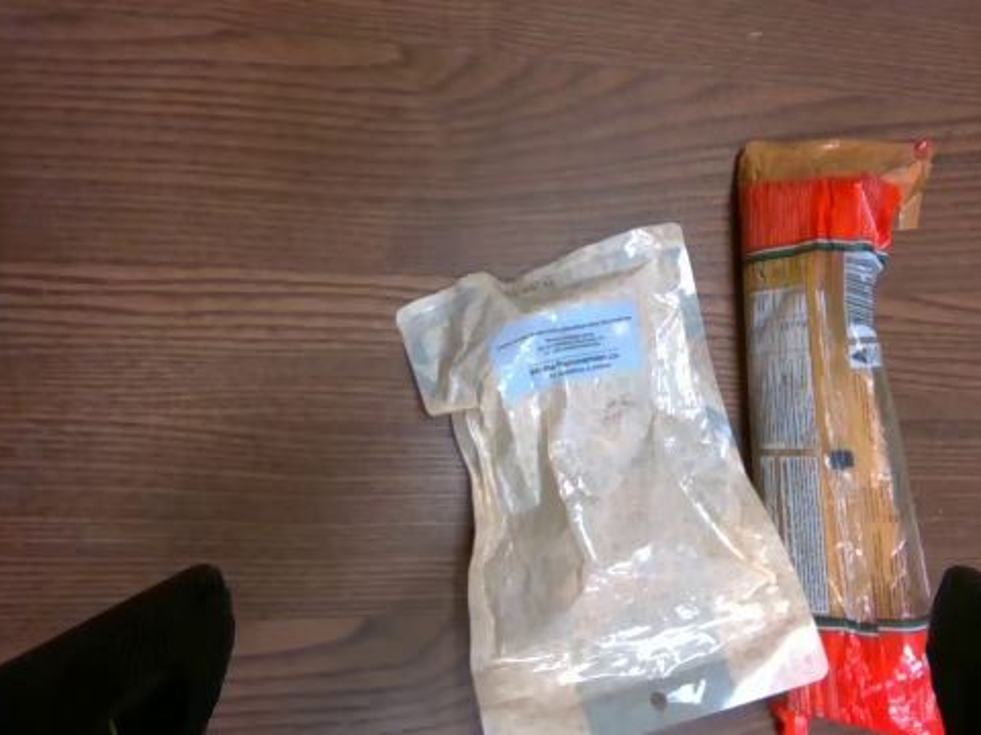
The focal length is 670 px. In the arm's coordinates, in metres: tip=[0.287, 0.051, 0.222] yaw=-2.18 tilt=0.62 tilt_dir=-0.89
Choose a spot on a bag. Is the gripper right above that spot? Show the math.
Bag: pixel (640, 619)
Going straight down, the gripper lands at: (474, 505)
Offset right in the picture ~ 0.075 m
Offset up in the picture ~ -0.049 m
Picture right, in the arm's axes = (cos(yaw), sin(yaw)) = (cos(-2.18), sin(-2.18)) = (-0.572, -0.820)
Picture up, in the arm's axes = (-sin(yaw), cos(yaw)) = (0.820, -0.572)
Move = offset right * picture right + offset up * picture up = 0.075 * (-0.572, -0.820) + (-0.049) * (0.820, -0.572) = (-0.083, -0.033) m
New position = tip + move = (0.287, 0.051) + (-0.083, -0.033) = (0.204, 0.018) m
Length of the move = sqrt((-0.083)**2 + (-0.033)**2) = 0.089 m
Lined up (within 0.02 m)? 0.089 >= 0.02, so no
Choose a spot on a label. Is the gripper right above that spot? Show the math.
Label: pixel (573, 344)
Going straight down, the gripper lands at: (474, 505)
Offset right in the picture ~ 0.041 m
Offset up in the picture ~ 0.075 m
Picture right, in the arm's axes = (cos(yaw), sin(yaw)) = (cos(-2.18), sin(-2.18)) = (-0.572, -0.820)
Picture up, in the arm's axes = (-sin(yaw), cos(yaw)) = (0.820, -0.572)
Move = offset right * picture right + offset up * picture up = 0.041 * (-0.572, -0.820) + 0.075 * (0.820, -0.572) = (0.038, -0.077) m
New position = tip + move = (0.287, 0.051) + (0.038, -0.077) = (0.325, -0.026) m
Length of the move = sqrt(0.038**2 + (-0.077)**2) = 0.086 m
Lined up (within 0.02 m)? 0.086 >= 0.02, so no
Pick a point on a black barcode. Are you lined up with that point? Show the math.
Black barcode: pixel (859, 262)
Going straight down, the gripper lands at: (474, 505)
Offset right in the picture ~ 0.171 m
Offset up in the picture ~ 0.115 m
Picture right, in the arm's axes = (cos(yaw), sin(yaw)) = (cos(-2.18), sin(-2.18)) = (-0.572, -0.820)
Picture up, in the arm's axes = (-sin(yaw), cos(yaw)) = (0.820, -0.572)
Move = offset right * picture right + offset up * picture up = 0.171 * (-0.572, -0.820) + 0.115 * (0.820, -0.572) = (-0.004, -0.206) m
New position = tip + move = (0.287, 0.051) + (-0.004, -0.206) = (0.283, -0.155) m
Length of the move = sqrt((-0.004)**2 + (-0.206)**2) = 0.206 m
Lined up (within 0.02 m)? 0.206 >= 0.02, so no
